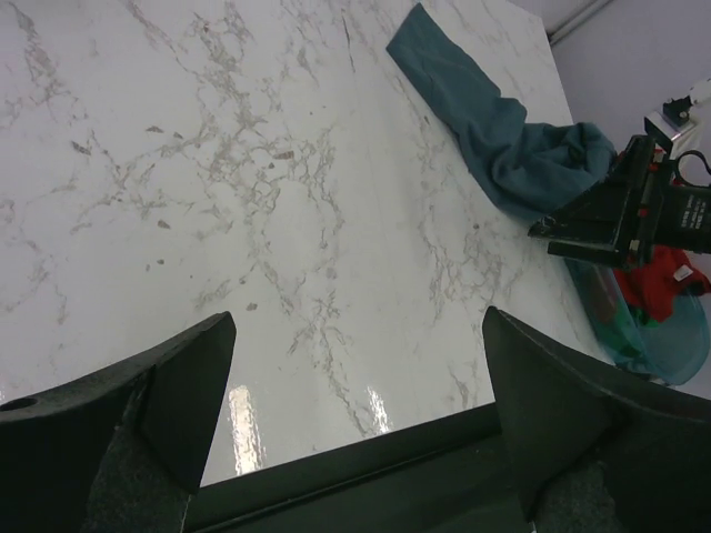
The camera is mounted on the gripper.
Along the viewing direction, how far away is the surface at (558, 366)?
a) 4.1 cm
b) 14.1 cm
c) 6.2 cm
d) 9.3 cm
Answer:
d
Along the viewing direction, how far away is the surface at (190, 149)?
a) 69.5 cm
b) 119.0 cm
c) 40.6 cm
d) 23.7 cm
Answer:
c
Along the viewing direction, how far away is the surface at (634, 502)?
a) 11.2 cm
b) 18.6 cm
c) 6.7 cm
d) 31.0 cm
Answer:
c
